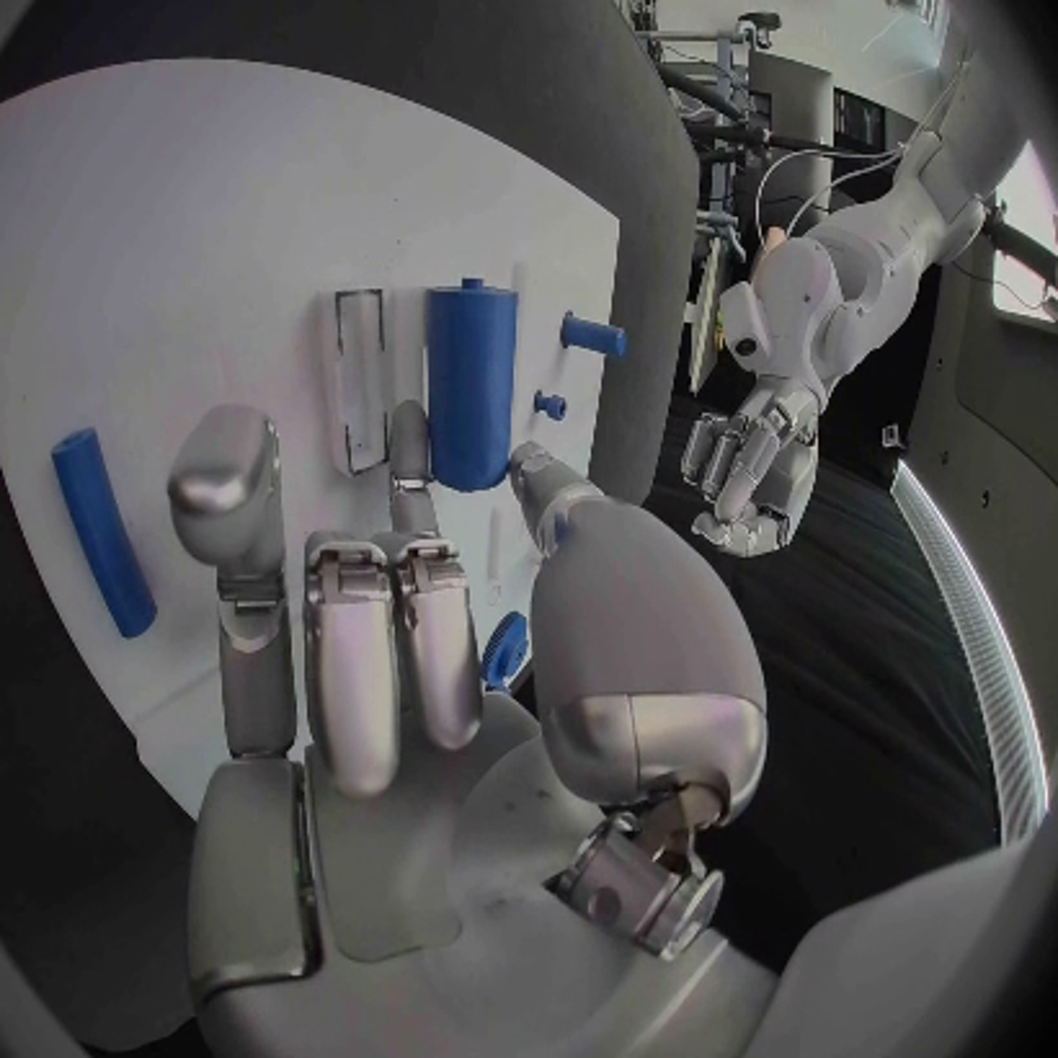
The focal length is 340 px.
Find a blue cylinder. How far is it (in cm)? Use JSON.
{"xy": [470, 331], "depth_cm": 11.0}
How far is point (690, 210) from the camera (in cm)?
46.5
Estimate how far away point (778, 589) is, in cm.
92.0
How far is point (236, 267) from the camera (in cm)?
8.2
